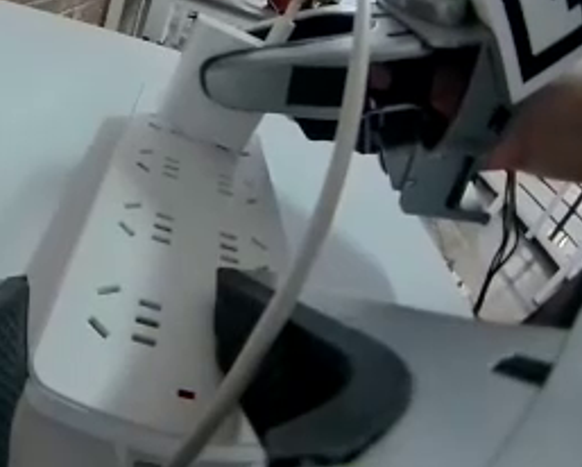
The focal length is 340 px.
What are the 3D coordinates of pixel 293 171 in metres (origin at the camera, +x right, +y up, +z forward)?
(0.003, 0.049, 0.292)

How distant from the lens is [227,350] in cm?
10.6

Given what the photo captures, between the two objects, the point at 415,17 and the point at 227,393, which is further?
the point at 415,17

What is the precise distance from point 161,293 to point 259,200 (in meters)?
0.058

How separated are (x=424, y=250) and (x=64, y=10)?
98.9cm

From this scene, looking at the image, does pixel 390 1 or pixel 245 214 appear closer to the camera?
pixel 245 214

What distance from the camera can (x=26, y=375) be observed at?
0.080 metres

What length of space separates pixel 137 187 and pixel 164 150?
24mm

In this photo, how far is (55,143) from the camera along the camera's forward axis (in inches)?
6.86

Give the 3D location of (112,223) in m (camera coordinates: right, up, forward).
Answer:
(-0.058, 0.001, 0.107)

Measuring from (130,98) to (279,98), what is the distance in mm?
175

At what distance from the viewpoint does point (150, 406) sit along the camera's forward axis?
89mm

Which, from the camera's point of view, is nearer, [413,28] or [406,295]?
[413,28]

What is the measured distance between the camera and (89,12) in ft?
2.892

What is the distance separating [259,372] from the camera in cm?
9.4

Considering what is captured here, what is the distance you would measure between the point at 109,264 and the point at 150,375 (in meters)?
0.036

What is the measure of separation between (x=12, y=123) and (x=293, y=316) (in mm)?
206

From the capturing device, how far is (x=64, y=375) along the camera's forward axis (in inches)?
3.15

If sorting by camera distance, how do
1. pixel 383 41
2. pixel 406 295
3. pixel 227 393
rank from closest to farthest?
pixel 227 393 < pixel 383 41 < pixel 406 295

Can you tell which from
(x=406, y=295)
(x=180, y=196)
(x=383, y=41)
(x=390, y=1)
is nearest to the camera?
(x=180, y=196)

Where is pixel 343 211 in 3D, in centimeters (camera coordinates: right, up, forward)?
(3.9, 1.6, 28.3)

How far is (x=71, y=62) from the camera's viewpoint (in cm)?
25.3

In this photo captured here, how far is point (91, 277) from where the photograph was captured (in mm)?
97
